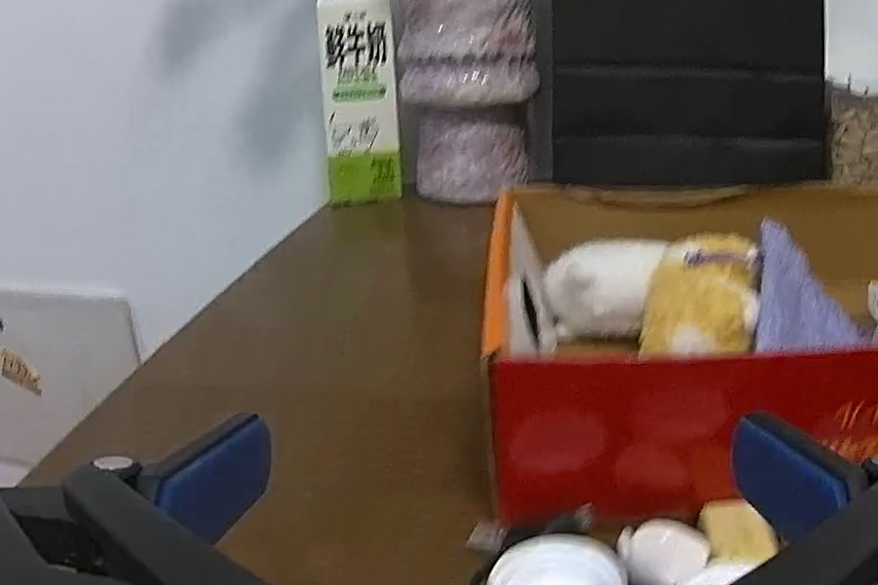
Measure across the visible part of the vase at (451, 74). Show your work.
Actual size ≈ 12.6 cm
Edge pixels: (399, 78), (535, 70)
Size in pixels = sqrt((535 - 399)^2 + (78 - 70)^2) = 136 px
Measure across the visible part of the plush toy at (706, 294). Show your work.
Actual size ≈ 5.0 cm
Edge pixels: (648, 294), (756, 294)
Size in pixels = 756 - 648 = 108 px
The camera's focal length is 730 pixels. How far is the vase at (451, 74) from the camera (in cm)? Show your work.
Distance from the camera = focal length * actual size / size in pixels = 730 * 12.6 / 136 = 67.6 cm
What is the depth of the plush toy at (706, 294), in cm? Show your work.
Distance from the camera = focal length * actual size / size in pixels = 730 * 5.0 / 108 = 33.8 cm
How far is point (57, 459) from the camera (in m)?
0.280
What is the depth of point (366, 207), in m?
0.678
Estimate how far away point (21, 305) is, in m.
0.907
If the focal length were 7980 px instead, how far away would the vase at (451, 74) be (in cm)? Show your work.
Distance from the camera = focal length * actual size / size in pixels = 7980 * 12.6 / 136 = 739.3 cm
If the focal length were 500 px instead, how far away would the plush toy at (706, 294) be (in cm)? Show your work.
Distance from the camera = focal length * actual size / size in pixels = 500 * 5.0 / 108 = 23.1 cm
